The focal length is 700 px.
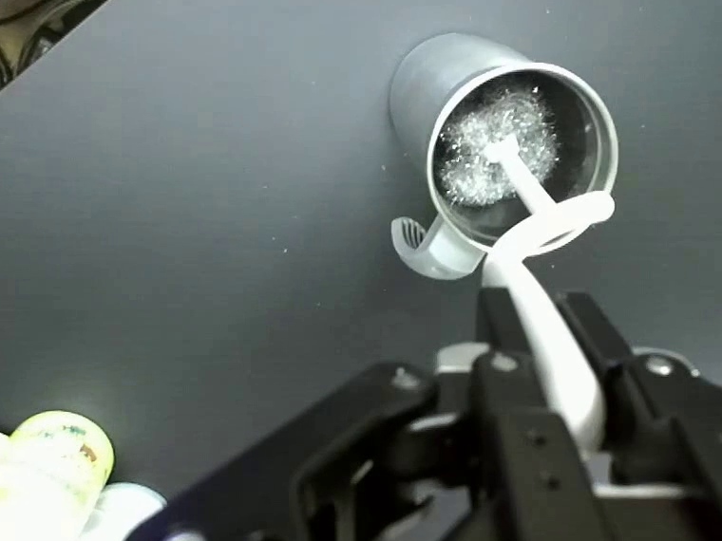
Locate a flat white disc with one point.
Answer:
(118, 522)

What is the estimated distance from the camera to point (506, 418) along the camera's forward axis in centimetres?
10.2

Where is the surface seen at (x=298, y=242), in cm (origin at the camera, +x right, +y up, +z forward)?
(-4.8, 2.2, 55.3)

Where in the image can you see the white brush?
(553, 220)

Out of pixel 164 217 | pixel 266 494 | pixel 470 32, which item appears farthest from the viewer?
pixel 164 217

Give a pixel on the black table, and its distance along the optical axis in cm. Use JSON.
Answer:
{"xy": [229, 151], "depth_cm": 52.7}

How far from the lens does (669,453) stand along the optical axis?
0.326 feet

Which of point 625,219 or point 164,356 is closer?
point 625,219

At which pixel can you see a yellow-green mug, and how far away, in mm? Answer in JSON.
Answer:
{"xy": [34, 498], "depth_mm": 528}

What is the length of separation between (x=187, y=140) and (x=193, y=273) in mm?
105

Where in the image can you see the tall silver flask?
(434,95)

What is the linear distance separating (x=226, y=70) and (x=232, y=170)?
2.86 inches

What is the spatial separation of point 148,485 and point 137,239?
8.91 inches

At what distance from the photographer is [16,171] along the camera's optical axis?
53.3cm

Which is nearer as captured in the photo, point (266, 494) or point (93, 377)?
point (266, 494)

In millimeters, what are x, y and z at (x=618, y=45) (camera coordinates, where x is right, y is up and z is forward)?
(191, 167, 500)

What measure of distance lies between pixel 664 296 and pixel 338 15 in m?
0.348

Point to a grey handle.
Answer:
[436,256]

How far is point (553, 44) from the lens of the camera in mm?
500

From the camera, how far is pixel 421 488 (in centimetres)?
12.3

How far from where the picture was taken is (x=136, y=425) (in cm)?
60.8

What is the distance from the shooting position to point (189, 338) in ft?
1.905

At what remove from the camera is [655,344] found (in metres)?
0.587
